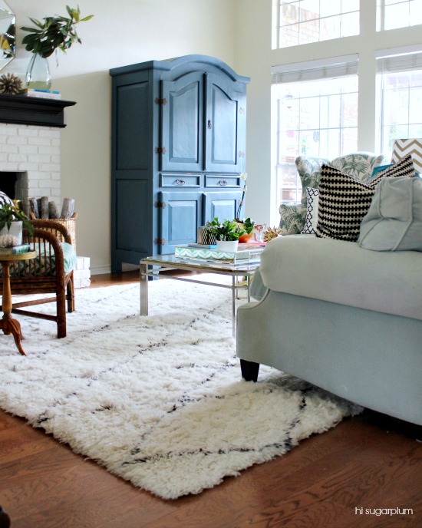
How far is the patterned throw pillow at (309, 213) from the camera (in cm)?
433.2
